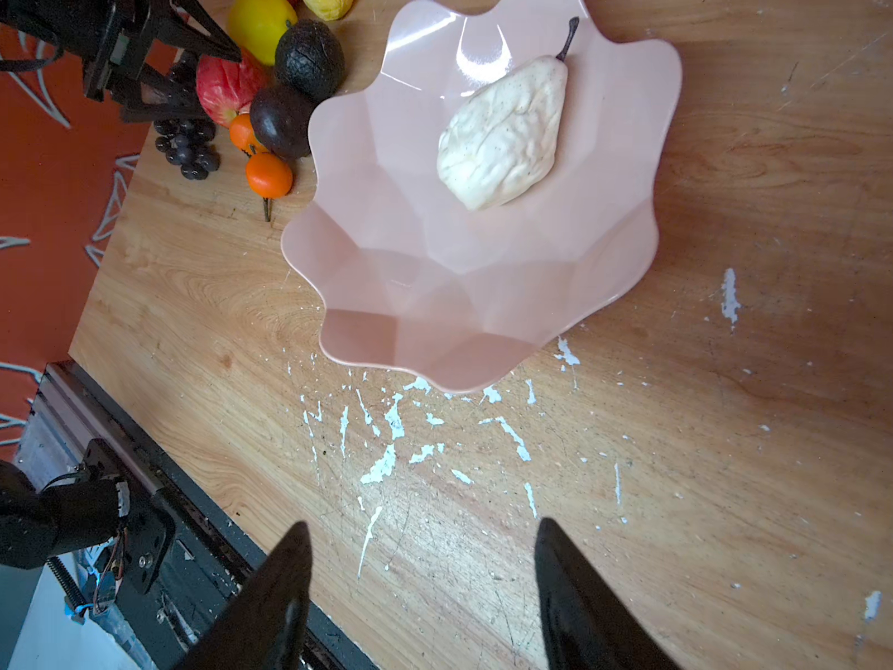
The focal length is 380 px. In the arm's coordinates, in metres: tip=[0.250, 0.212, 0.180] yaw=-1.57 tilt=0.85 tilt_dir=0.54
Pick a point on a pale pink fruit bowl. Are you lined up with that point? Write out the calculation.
Pale pink fruit bowl: at (449, 289)
Spot straight below the gripper: (552, 465)
Gap right in the picture ≈ -0.062 m
Gap up in the picture ≈ 0.113 m
Picture right, in the arm's axes = (cos(yaw), sin(yaw)) = (cos(-1.57), sin(-1.57)) = (0.001, -1.000)
Picture up, in the arm's axes = (-sin(yaw), cos(yaw)) = (1.000, 0.001)
Move = gap right · picture right + gap up · picture up = -0.062 · (0.001, -1.000) + 0.113 · (1.000, 0.001) = (0.113, 0.062) m
New position = tip + move = (0.250, 0.212) + (0.113, 0.062) = (0.363, 0.274) m
Length of the move = √(0.113² + 0.062²) = 0.129 m
Lined up (within 0.02 m)? 0.129 ≥ 0.02, so no
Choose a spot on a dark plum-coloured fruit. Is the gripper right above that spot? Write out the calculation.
Dark plum-coloured fruit: at (282, 110)
Spot straight below the gripper: (552, 465)
Gap right in the picture ≈ -0.202 m
Gap up in the picture ≈ 0.282 m
Picture right, in the arm's axes = (cos(yaw), sin(yaw)) = (cos(-1.57), sin(-1.57)) = (0.001, -1.000)
Picture up, in the arm's axes = (-sin(yaw), cos(yaw)) = (1.000, 0.001)
Move = gap right · picture right + gap up · picture up = -0.202 · (0.001, -1.000) + 0.282 · (1.000, 0.001) = (0.282, 0.202) m
New position = tip + move = (0.250, 0.212) + (0.282, 0.202) = (0.532, 0.414) m
Length of the move = √(0.282² + 0.202²) = 0.347 m
Lined up (within 0.02 m)? 0.347 ≥ 0.02, so no
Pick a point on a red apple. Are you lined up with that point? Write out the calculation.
Red apple: at (226, 82)
Spot straight below the gripper: (552, 465)
Gap right in the picture ≈ -0.270 m
Gap up in the picture ≈ 0.330 m
Picture right, in the arm's axes = (cos(yaw), sin(yaw)) = (cos(-1.57), sin(-1.57)) = (0.001, -1.000)
Picture up, in the arm's axes = (-sin(yaw), cos(yaw)) = (1.000, 0.001)
Move = gap right · picture right + gap up · picture up = -0.270 · (0.001, -1.000) + 0.330 · (1.000, 0.001) = (0.330, 0.270) m
New position = tip + move = (0.250, 0.212) + (0.330, 0.270) = (0.580, 0.482) m
Length of the move = √(0.330² + 0.270²) = 0.426 m
Lined up (within 0.02 m)? 0.426 ≥ 0.02, so no
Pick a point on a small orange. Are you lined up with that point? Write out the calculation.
Small orange: at (270, 177)
Spot straight below the gripper: (552, 465)
Gap right in the picture ≈ -0.237 m
Gap up in the picture ≈ 0.240 m
Picture right, in the arm's axes = (cos(yaw), sin(yaw)) = (cos(-1.57), sin(-1.57)) = (0.001, -1.000)
Picture up, in the arm's axes = (-sin(yaw), cos(yaw)) = (1.000, 0.001)
Move = gap right · picture right + gap up · picture up = -0.237 · (0.001, -1.000) + 0.240 · (1.000, 0.001) = (0.240, 0.237) m
New position = tip + move = (0.250, 0.212) + (0.240, 0.237) = (0.490, 0.449) m
Length of the move = √(0.240² + 0.237²) = 0.337 m
Lined up (within 0.02 m)? 0.337 ≥ 0.02, so no
